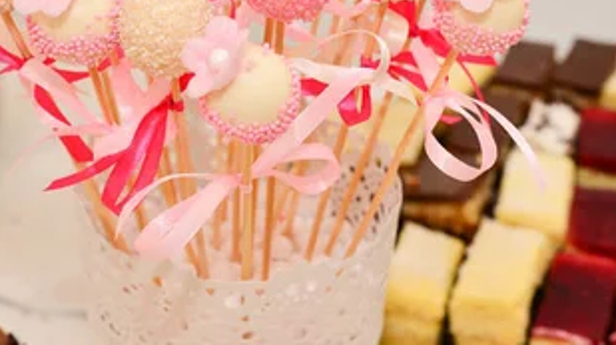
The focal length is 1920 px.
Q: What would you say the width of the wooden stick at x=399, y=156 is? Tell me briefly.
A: In reality, the wooden stick at x=399, y=156 is 0.4 cm wide.
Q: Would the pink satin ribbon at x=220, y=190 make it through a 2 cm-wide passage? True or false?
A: True.
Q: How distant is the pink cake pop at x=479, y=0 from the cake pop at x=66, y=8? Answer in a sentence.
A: The real-world distance between the cake pop at x=66, y=8 and the pink cake pop at x=479, y=0 is approximately 14.3 cm.
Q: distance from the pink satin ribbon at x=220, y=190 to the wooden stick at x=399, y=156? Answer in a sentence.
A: The distance from the pink satin ribbon at x=220, y=190 to the wooden stick at x=399, y=156 is 7.6 cm.
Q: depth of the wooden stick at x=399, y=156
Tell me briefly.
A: The wooden stick at x=399, y=156 sits 71.3 cm from the camera.
